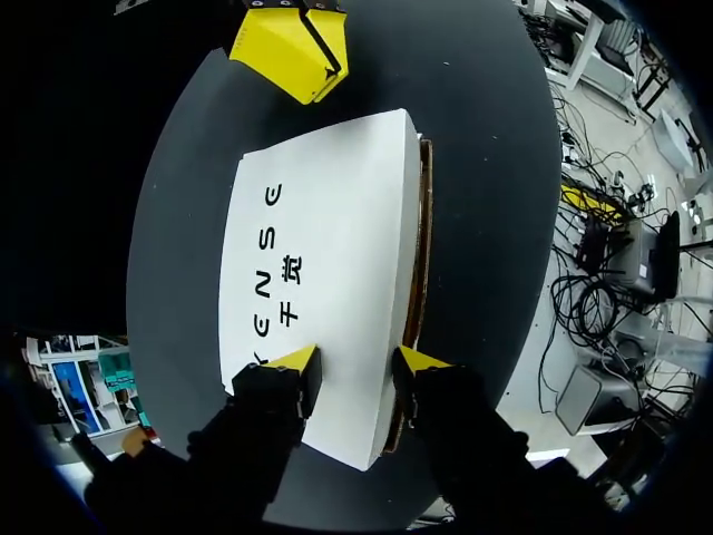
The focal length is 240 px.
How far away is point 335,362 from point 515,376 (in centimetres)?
88.4

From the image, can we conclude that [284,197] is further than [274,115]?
No

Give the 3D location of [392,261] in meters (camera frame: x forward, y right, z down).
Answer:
(0.095, 0.014, 0.000)

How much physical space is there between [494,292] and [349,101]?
193 mm

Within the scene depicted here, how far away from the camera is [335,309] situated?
4.16 inches

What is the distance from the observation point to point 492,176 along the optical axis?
13.7cm

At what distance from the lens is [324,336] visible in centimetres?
10.8

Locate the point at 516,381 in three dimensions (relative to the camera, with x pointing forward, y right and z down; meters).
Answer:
(0.646, 0.588, 0.446)

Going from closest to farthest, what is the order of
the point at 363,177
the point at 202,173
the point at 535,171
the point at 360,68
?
the point at 363,177
the point at 535,171
the point at 360,68
the point at 202,173

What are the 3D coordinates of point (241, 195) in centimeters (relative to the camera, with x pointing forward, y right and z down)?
(14.9, -8.4, -4.8)

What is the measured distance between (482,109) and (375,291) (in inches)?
6.53

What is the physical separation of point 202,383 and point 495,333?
0.328 m

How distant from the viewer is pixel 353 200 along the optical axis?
105mm

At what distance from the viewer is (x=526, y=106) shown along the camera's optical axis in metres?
0.125

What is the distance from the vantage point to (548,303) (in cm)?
62.9

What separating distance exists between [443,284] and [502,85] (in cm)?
18.3

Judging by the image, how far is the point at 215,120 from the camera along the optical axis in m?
0.246

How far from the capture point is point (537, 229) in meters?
0.126

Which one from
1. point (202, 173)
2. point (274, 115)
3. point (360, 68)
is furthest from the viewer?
point (202, 173)

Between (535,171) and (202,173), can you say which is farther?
(202,173)

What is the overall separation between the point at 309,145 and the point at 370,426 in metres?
0.154

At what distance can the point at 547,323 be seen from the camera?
0.623m

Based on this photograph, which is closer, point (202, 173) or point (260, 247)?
point (260, 247)
